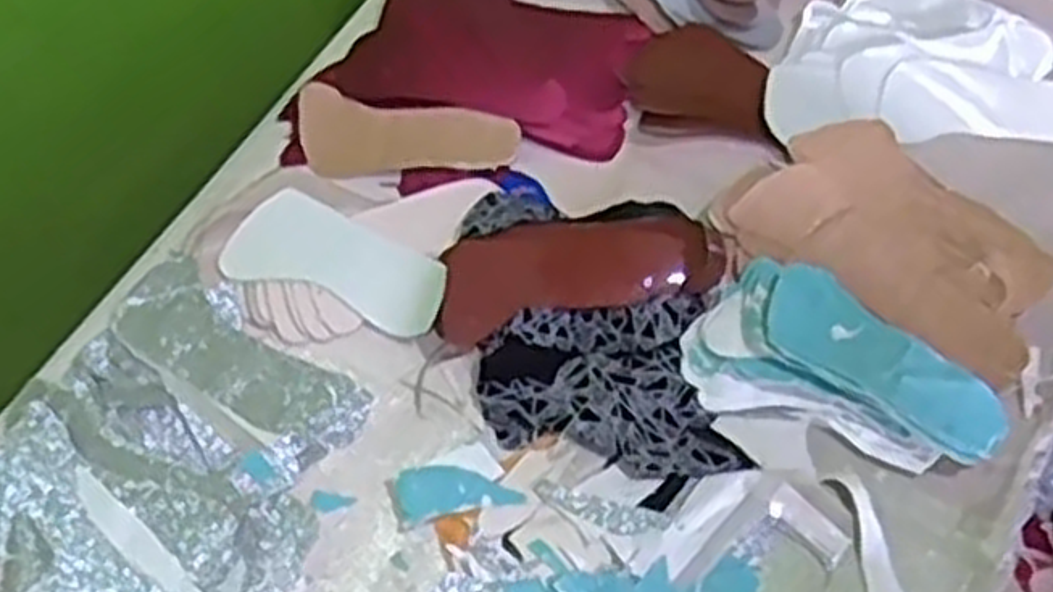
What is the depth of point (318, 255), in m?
0.814
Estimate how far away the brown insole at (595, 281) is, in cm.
81.9
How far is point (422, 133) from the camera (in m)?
0.889
